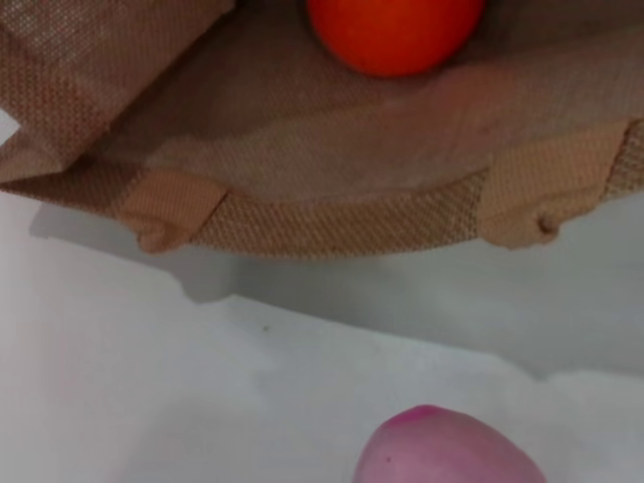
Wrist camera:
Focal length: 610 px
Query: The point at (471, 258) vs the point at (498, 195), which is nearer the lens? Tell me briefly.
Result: The closer one is the point at (498, 195).
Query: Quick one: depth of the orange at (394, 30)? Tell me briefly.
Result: Looks like 25.9 cm.
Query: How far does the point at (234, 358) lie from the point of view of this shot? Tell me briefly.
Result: It's roughly 27.3 cm from the lens.
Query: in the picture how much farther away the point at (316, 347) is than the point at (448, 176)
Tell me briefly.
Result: About 7.3 cm.
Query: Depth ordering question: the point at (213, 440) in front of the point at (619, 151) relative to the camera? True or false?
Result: False
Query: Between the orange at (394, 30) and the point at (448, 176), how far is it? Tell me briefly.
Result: Approximately 9.3 cm.
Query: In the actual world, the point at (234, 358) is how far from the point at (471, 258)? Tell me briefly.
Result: It comes to 11.5 cm.
